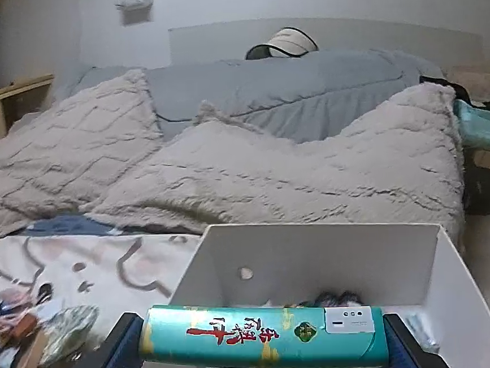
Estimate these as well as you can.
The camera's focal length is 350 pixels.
Can I get the width of the teal packet at x=307, y=338? -> Approximately 1.9cm
Give me the depth of the teal packet at x=307, y=338. -> Approximately 10.2cm
